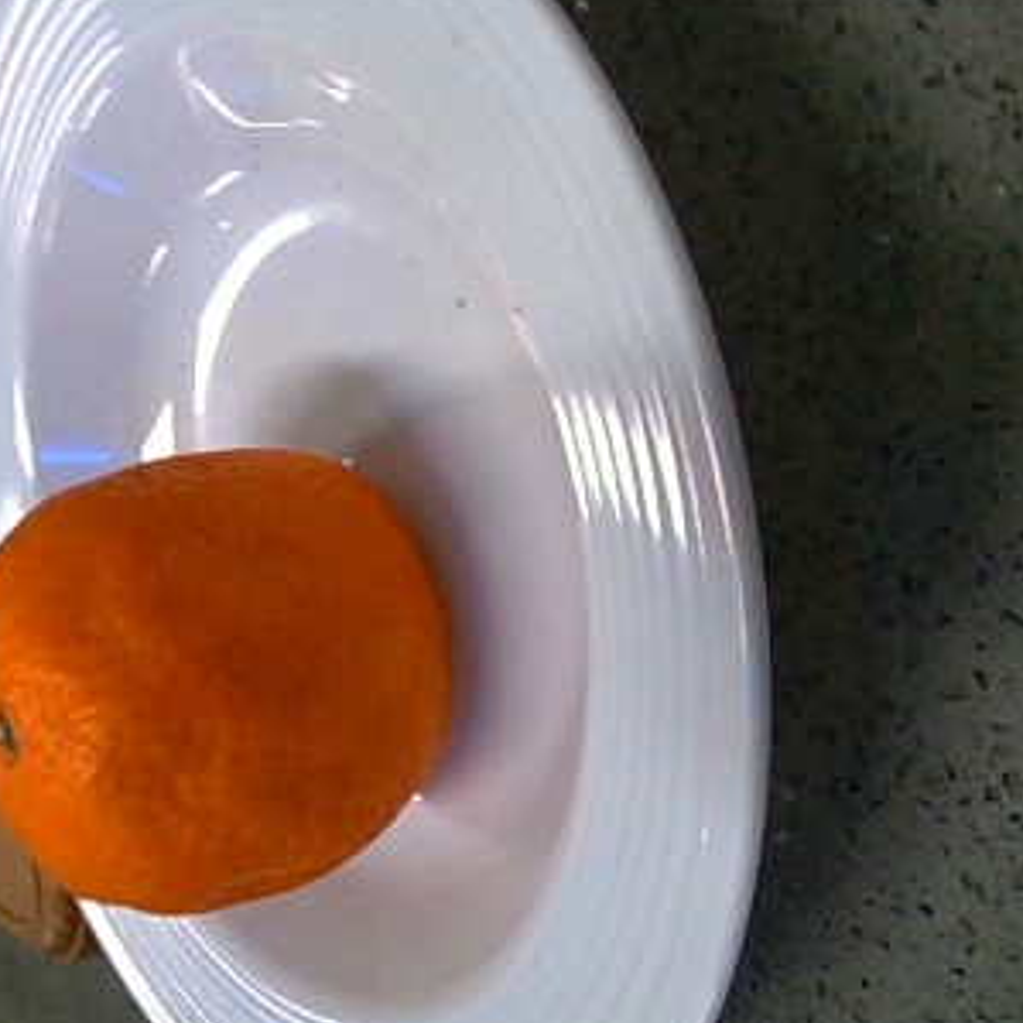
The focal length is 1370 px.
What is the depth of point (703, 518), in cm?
14.2
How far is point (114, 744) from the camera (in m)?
0.183
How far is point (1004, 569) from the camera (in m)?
0.152
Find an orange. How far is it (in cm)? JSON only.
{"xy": [203, 634], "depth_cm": 18.5}
